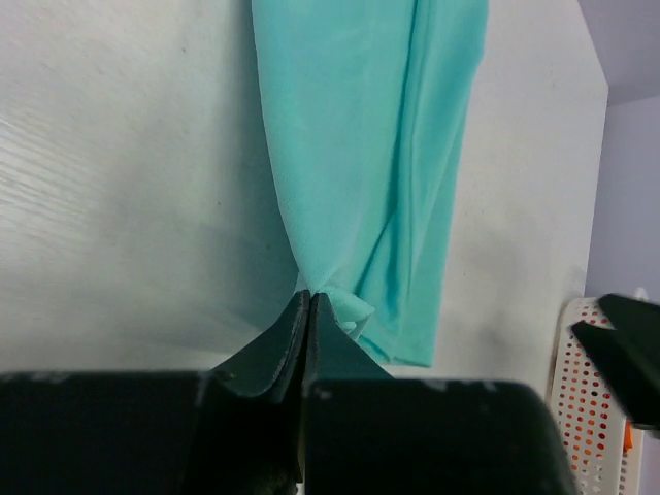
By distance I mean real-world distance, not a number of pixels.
Distance from the spot at pixel x=53, y=154 to the spot at pixel x=135, y=249? Tell me briefly.
=> Close to 4.6 centimeters.
Checking: how far is the spot at pixel x=200, y=24 from my camera right now? Tell me briefly.
=> Close to 18.7 centimeters.
The spot at pixel x=603, y=273 closer than 50 centimeters to the lens? Answer yes or no.
=> No
Can you tell how far the spot at pixel x=135, y=249 is from the camera? Tell me briefly.
=> It's about 17.0 centimeters away.
Where along the depth axis is the spot at pixel x=389, y=195, counting from the camera? Tell me briefly.
=> It's roughly 28.6 centimeters from the lens.
Give the depth of the spot at pixel x=608, y=466 relative to the camera. Tell me briefly.
=> Looks like 46.3 centimeters.
How far is the spot at pixel x=53, y=154 from where the picture was taken? Tell me briefly.
=> Somewhere near 14.9 centimeters.
